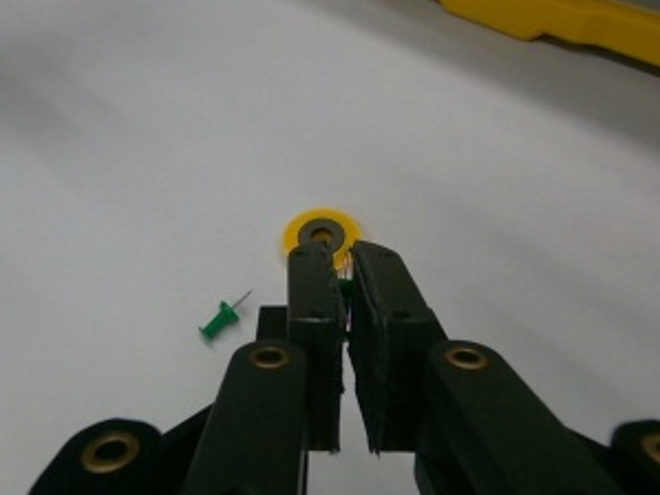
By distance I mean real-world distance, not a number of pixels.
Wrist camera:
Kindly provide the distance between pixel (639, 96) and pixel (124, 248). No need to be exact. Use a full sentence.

Pixel (124, 248) lies at a distance from pixel (639, 96) of about 23 centimeters.

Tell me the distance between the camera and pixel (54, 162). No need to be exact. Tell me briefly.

Pixel (54, 162) lies at roughly 22 centimeters from the camera.

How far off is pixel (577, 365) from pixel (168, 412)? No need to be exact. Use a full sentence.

Taking depth into account, pixel (168, 412) and pixel (577, 365) are 13 centimeters apart.

